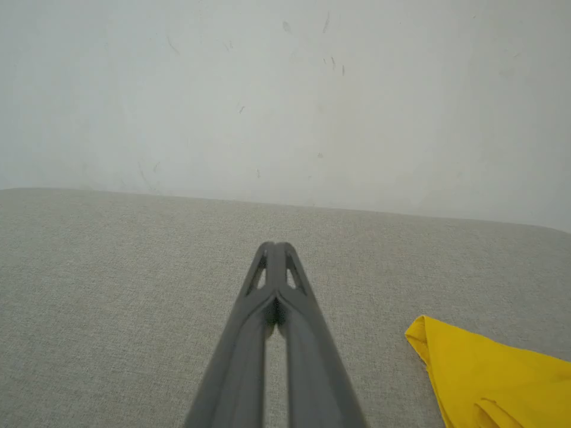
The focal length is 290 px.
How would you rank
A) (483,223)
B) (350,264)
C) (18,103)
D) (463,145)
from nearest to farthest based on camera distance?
(350,264), (483,223), (463,145), (18,103)

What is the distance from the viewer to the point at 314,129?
556 mm

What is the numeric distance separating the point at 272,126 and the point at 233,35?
15.8 cm

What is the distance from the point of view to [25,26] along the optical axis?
539 millimetres

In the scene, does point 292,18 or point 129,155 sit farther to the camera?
point 129,155

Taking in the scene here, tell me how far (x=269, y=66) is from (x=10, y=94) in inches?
22.39

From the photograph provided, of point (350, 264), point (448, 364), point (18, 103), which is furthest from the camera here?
point (18, 103)

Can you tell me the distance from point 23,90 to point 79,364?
66.8cm

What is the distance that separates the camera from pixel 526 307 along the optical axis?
0.281 metres

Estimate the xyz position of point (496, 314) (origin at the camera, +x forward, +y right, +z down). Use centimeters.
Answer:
(27.1, 20.2, 9.6)

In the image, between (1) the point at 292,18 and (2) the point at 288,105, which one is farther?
(2) the point at 288,105

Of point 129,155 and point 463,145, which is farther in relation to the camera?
point 129,155

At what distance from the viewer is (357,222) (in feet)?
1.387

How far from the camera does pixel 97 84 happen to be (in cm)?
57.4

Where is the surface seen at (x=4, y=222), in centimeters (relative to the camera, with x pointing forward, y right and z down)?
(40.3, -40.8, 1.1)

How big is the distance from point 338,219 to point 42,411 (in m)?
0.374

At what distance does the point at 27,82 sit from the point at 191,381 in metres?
0.721

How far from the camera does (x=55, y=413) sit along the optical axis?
18.1cm

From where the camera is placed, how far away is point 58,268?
306mm

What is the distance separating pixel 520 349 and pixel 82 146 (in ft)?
2.660

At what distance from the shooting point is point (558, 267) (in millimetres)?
345

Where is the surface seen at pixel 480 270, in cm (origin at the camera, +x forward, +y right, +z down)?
(33.1, 22.4, 6.4)

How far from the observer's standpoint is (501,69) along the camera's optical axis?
46.9 centimetres
